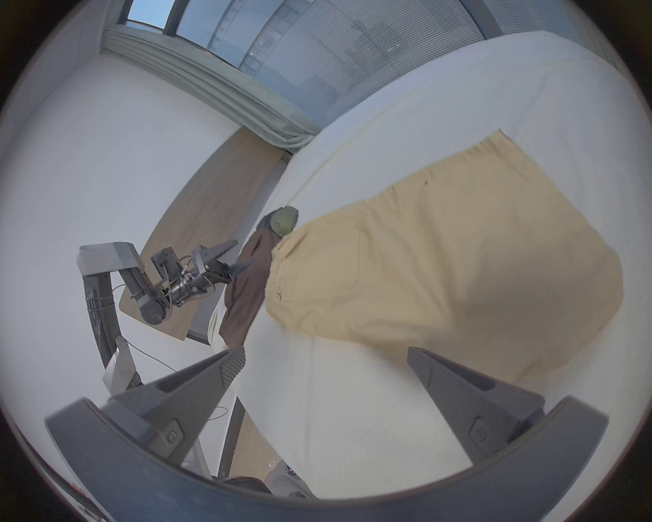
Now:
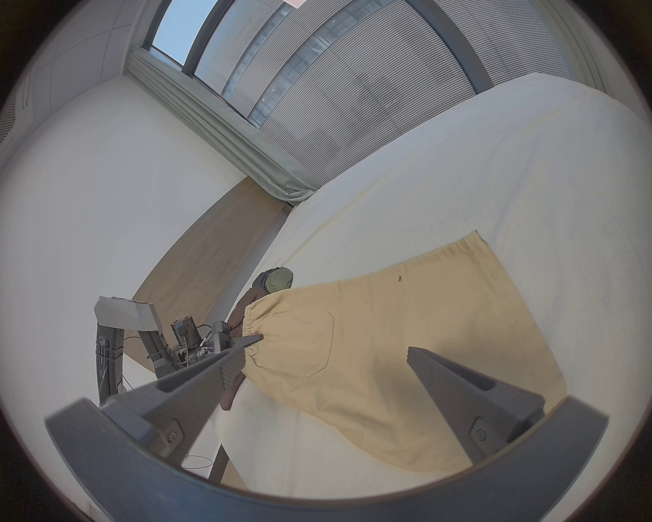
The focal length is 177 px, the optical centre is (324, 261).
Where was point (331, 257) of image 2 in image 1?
[338, 185]
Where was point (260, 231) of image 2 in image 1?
[260, 181]
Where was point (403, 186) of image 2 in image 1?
[411, 113]
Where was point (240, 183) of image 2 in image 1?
[235, 133]
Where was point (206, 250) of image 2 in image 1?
[206, 203]
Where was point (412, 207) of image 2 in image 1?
[422, 129]
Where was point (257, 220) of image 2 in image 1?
[256, 170]
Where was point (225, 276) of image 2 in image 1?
[228, 228]
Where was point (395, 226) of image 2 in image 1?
[405, 146]
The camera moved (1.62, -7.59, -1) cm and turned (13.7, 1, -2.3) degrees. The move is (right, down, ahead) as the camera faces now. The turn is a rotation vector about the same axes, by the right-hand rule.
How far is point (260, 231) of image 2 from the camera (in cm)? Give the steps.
Same point in image 1: (260, 181)
Lens distortion: too large to triangulate
Estimated depth ≈ 119.7 cm
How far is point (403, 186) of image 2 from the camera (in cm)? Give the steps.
Same point in image 1: (411, 113)
Lens distortion: too large to triangulate
Estimated depth ≈ 44.2 cm
